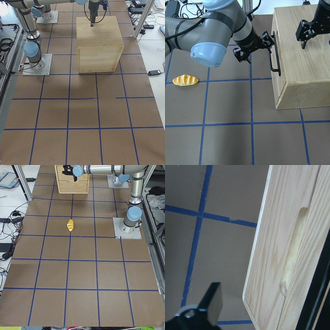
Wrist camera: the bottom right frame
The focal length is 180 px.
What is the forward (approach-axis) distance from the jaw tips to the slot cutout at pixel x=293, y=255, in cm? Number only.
8.8
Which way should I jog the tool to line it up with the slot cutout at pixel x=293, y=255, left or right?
right
